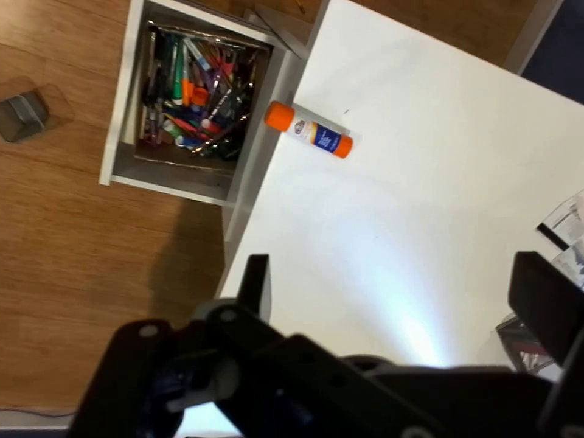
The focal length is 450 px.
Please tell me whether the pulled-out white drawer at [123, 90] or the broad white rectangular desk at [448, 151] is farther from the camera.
pulled-out white drawer

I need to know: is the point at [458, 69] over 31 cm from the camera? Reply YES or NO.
YES.

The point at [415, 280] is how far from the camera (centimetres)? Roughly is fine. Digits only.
66

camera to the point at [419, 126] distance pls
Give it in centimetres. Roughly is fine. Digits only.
54

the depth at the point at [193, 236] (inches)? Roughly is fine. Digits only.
57

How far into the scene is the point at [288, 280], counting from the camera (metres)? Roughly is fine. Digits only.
0.63

